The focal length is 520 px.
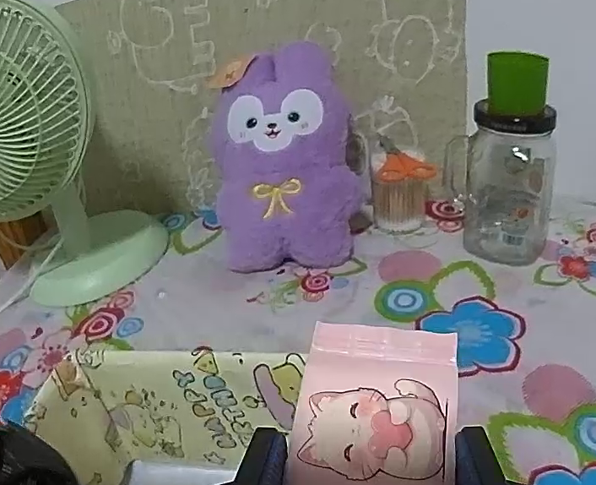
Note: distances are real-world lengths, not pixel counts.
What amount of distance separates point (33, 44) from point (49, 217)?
1.256ft

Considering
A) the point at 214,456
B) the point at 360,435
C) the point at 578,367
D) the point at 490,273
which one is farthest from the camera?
the point at 490,273

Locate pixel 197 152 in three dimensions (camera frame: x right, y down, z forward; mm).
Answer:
(-119, -107, 603)

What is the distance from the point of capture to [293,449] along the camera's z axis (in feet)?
0.365

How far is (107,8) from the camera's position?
52.4 cm

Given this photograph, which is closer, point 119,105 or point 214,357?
point 214,357

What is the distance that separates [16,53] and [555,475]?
18.89 inches

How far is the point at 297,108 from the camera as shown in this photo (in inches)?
18.74

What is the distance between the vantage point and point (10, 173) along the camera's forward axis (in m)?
0.394

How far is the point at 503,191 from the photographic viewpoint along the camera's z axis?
0.418m

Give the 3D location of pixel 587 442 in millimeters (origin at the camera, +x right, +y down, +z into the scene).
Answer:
(181, 123, 272)

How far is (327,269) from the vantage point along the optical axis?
483mm

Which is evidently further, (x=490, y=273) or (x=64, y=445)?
(x=490, y=273)

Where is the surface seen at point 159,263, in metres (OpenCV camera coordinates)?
(-0.148, 0.019, 0.541)

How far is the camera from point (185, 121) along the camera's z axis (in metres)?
0.584

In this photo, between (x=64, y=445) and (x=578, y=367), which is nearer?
(x=64, y=445)

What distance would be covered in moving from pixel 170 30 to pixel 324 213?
0.908 feet

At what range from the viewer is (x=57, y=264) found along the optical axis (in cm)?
53.0

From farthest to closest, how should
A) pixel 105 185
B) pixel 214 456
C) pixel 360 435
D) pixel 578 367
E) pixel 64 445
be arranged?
pixel 105 185 → pixel 578 367 → pixel 214 456 → pixel 64 445 → pixel 360 435

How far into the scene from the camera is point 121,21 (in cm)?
53.1

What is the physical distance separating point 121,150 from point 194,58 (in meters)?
0.151

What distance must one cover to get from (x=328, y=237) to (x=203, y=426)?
0.244 m

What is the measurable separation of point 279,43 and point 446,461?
0.496m
